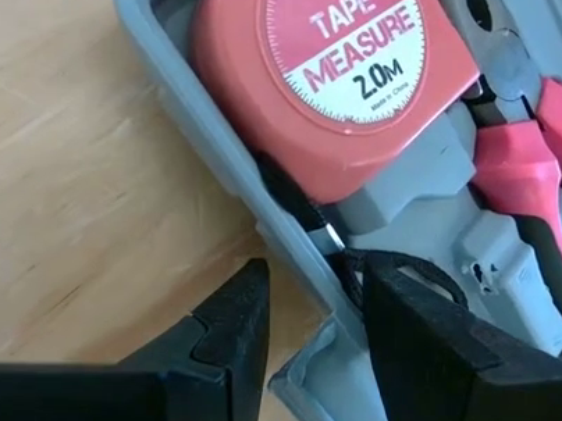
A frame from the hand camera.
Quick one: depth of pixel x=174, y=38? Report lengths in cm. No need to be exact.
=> Roughly 9 cm from the viewpoint.
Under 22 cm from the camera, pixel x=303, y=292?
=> yes
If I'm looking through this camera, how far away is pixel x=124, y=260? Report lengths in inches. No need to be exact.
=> It's roughly 4 in from the lens.
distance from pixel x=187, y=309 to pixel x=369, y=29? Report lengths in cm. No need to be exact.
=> I'd say 7 cm.
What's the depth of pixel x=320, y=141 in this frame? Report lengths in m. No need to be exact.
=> Approximately 0.08 m.
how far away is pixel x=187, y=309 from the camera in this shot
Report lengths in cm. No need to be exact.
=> Somewhere near 11 cm.
